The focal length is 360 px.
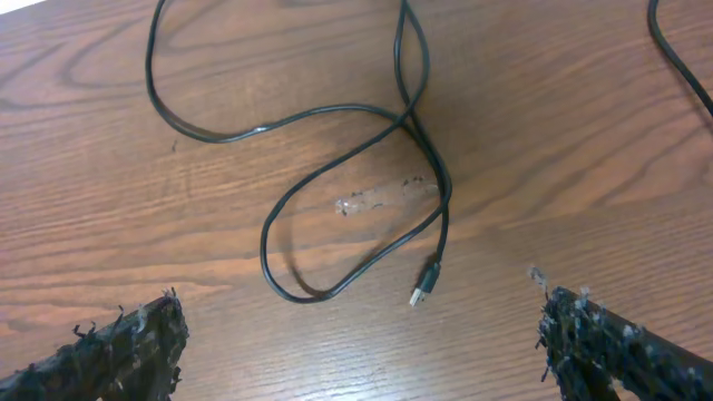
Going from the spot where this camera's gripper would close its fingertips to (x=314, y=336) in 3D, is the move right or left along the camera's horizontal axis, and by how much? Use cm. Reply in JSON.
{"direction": "left", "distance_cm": 2.9}

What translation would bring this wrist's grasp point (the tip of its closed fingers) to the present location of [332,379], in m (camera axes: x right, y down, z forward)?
(-0.015, 0.098, 0.170)

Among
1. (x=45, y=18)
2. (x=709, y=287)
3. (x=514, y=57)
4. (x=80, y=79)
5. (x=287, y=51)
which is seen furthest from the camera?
(x=45, y=18)

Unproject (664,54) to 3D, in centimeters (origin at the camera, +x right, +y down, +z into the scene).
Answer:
(24.4, -11.4, 28.1)

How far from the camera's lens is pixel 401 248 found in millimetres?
278

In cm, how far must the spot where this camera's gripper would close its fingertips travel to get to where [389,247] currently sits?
18.6

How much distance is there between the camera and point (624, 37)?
0.288 meters

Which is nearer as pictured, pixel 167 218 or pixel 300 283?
pixel 300 283

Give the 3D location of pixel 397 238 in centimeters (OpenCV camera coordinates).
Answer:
(3.4, 3.1, 28.0)

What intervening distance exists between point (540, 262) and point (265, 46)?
29.9cm

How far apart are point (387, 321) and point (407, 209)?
8.5 centimetres

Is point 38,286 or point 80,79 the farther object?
point 80,79

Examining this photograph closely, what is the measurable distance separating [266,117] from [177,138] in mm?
87

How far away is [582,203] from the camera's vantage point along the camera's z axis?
26.5 cm

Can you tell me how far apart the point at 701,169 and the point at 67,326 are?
0.514m

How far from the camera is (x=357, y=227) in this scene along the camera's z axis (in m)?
0.287

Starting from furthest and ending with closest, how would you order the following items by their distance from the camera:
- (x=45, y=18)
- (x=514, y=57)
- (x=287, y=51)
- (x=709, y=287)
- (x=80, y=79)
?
(x=45, y=18)
(x=80, y=79)
(x=287, y=51)
(x=514, y=57)
(x=709, y=287)

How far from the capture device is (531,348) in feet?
0.818

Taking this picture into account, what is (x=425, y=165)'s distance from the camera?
11.40 inches

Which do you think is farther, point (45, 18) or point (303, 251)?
point (45, 18)

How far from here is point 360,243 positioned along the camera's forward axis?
0.284 metres

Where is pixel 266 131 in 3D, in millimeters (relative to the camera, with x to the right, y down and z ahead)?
(-76, -59, 318)

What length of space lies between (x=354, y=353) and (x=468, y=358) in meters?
0.081

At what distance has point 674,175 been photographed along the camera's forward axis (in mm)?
260

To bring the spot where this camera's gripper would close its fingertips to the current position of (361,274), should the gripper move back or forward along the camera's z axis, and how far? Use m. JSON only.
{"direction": "forward", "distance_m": 0.183}

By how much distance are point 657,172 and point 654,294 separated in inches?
3.48

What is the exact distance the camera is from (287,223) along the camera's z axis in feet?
0.972
